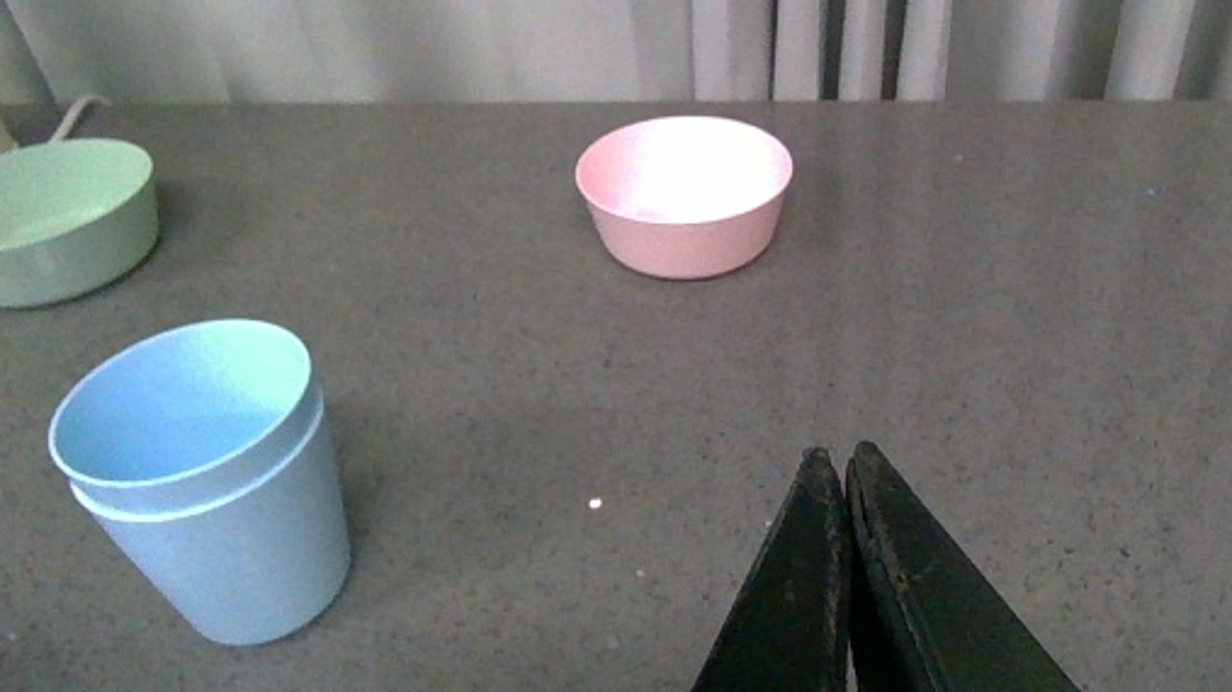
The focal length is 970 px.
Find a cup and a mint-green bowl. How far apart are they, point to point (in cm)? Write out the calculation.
Cup: pixel (190, 443), depth ≈ 34.7 cm
Mint-green bowl: pixel (57, 261), depth ≈ 49.7 cm
Offset in the image plane ≈ 17.2 cm
Depth offset = 49.7 − 34.7 = 15.0 cm
Distance = √(offset in the image plane² + depth offset²) = √(17.2² + 15.0²) = 22.8 cm
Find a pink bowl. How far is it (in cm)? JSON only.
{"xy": [681, 193], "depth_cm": 59.6}
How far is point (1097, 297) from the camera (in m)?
0.515
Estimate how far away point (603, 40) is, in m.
0.699
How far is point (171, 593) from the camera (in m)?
0.319
